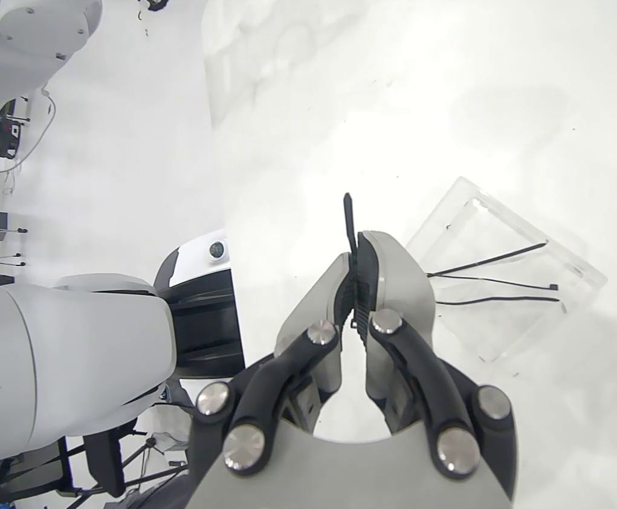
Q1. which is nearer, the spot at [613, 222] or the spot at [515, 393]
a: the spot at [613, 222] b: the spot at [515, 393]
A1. a

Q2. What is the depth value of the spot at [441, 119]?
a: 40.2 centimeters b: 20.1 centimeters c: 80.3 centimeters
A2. b

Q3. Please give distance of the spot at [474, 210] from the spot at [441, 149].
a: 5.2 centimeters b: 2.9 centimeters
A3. a

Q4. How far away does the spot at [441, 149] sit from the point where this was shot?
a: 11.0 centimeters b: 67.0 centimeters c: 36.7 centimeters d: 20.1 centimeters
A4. d

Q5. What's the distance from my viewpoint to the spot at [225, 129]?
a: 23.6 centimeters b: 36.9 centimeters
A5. b

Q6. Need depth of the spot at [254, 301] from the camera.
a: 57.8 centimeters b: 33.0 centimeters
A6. b

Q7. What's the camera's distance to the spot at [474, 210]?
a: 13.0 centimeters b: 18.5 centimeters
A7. b

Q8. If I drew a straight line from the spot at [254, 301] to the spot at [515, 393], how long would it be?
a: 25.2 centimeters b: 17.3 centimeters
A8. a

